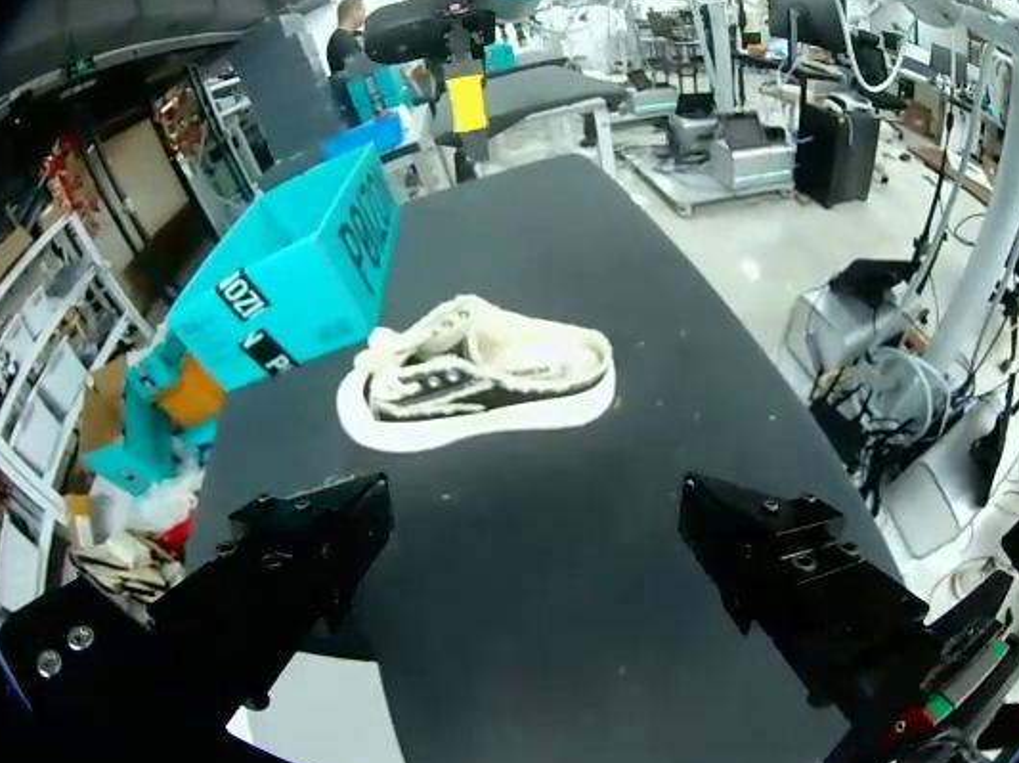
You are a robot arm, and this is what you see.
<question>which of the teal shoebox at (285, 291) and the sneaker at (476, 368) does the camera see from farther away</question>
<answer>the teal shoebox</answer>
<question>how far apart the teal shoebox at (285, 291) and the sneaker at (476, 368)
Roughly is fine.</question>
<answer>29 centimeters</answer>
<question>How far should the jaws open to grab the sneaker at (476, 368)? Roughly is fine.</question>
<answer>12 centimeters</answer>
